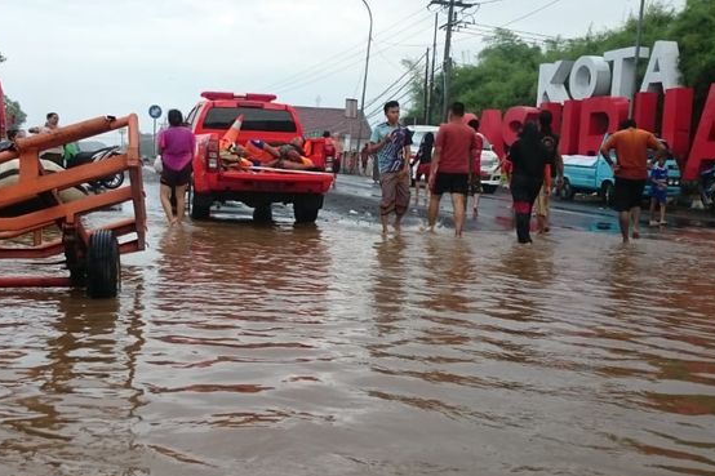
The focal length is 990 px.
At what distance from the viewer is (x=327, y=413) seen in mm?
3673

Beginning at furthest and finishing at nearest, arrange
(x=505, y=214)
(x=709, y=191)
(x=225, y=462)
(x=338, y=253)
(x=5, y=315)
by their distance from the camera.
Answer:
(x=709, y=191) > (x=505, y=214) > (x=338, y=253) > (x=5, y=315) > (x=225, y=462)

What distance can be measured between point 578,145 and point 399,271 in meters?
29.7

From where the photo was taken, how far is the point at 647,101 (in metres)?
33.4

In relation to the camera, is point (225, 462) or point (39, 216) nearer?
point (225, 462)

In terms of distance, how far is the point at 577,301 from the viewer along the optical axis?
713cm

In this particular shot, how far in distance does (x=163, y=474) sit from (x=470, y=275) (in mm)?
5763

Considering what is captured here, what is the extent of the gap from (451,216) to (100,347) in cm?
1402

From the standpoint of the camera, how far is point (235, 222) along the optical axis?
14443 mm

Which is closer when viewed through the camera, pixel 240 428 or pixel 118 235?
pixel 240 428

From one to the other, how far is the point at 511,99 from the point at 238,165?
4748cm

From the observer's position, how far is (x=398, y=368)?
14.8ft

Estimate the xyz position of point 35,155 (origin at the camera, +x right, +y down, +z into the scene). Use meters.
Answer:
(-1.97, -0.50, 6.10)

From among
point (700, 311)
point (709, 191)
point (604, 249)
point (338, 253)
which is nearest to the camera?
point (700, 311)

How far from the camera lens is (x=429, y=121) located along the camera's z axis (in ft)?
187

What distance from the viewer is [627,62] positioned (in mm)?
36618

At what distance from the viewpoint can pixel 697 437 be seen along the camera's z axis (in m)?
3.57

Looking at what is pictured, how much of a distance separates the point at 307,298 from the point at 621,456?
355 cm

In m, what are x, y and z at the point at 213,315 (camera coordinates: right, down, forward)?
(-0.85, 0.46, 5.84)

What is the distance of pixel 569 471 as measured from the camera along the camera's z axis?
3104 mm

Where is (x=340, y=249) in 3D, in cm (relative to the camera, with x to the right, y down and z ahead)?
(-18, 12, 1044)

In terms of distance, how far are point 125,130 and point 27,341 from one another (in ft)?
7.00

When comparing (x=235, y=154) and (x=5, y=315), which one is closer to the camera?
(x=5, y=315)
